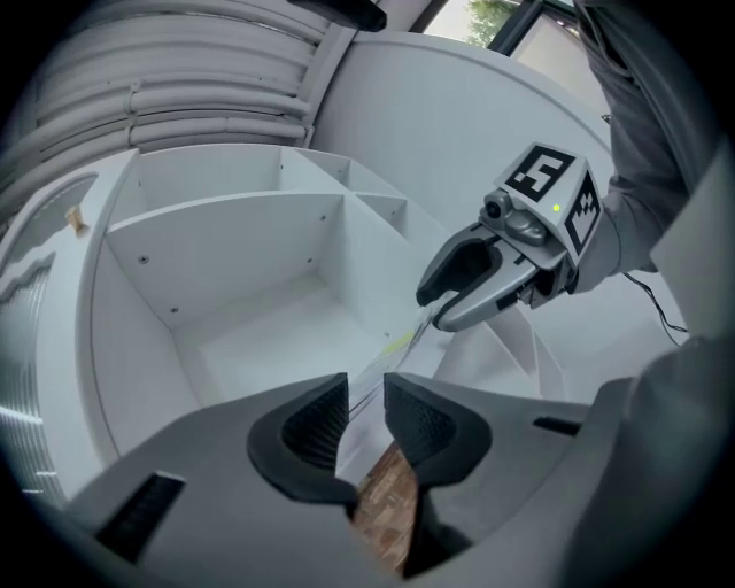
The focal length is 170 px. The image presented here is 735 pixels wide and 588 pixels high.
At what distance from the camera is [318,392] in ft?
0.246

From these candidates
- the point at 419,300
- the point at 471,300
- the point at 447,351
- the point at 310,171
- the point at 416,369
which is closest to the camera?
the point at 471,300

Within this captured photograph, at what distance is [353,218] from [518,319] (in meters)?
0.555

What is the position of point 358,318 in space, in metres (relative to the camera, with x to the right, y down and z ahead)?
(-0.020, 0.069, 0.447)

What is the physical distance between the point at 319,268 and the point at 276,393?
431 mm

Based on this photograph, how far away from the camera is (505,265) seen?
0.122 m

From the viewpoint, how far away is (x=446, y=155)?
65.5cm

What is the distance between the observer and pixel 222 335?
283 mm

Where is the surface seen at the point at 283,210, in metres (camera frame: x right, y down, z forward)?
(-0.142, -0.138, 0.262)

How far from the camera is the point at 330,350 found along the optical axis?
37.6 cm

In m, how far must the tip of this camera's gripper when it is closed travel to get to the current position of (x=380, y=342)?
0.325

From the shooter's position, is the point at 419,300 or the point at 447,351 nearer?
the point at 419,300

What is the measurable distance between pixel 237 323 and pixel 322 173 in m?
0.390

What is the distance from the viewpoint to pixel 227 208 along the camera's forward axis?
18.8 cm

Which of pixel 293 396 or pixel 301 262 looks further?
pixel 301 262

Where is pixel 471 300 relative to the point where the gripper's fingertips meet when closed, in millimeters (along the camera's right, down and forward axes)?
(80, -47, 23)

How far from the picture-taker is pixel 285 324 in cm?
36.4

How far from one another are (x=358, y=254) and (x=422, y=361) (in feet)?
0.855

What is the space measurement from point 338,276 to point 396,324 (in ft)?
0.625

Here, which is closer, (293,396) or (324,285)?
(293,396)

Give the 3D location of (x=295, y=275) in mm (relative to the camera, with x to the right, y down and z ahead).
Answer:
(-185, -45, 433)

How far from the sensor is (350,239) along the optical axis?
364 millimetres

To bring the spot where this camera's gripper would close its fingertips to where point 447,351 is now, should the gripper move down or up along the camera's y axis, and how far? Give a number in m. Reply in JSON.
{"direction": "down", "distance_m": 0.071}

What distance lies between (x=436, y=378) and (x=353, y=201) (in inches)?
17.24

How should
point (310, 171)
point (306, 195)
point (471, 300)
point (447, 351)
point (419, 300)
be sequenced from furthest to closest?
point (310, 171) → point (447, 351) → point (306, 195) → point (419, 300) → point (471, 300)

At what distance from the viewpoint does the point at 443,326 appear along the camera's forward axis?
14.2 cm

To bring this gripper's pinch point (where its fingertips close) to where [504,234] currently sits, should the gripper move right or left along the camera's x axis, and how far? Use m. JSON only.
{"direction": "right", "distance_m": 0.121}
